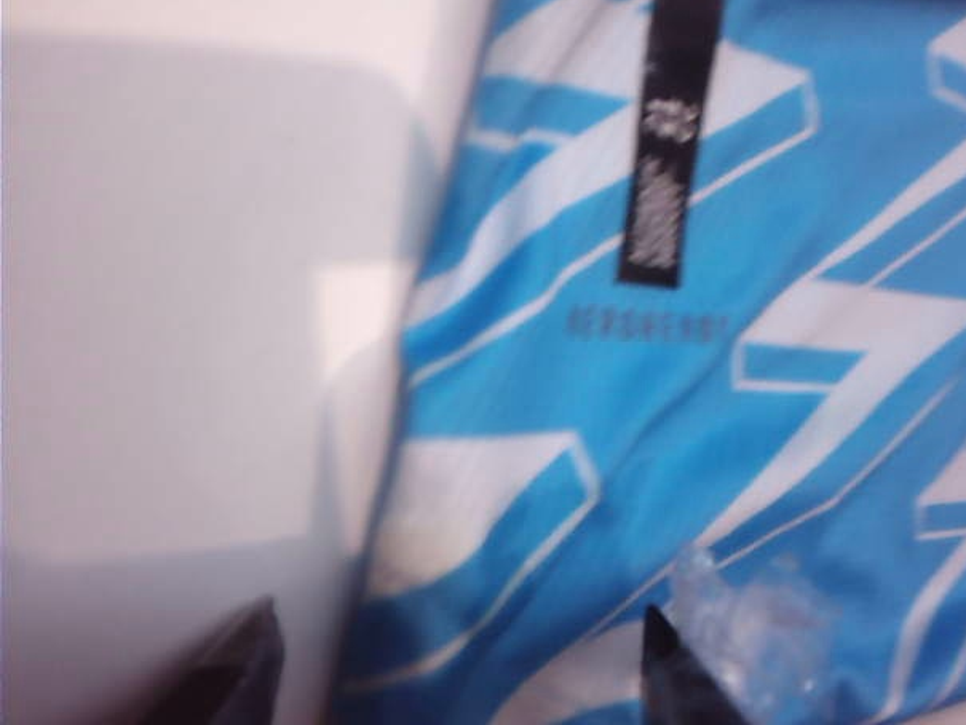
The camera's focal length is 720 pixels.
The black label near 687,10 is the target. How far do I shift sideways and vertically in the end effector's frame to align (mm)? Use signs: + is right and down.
[37, -68]

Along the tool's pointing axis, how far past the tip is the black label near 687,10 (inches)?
3.0

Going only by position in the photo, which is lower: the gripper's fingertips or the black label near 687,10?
the gripper's fingertips

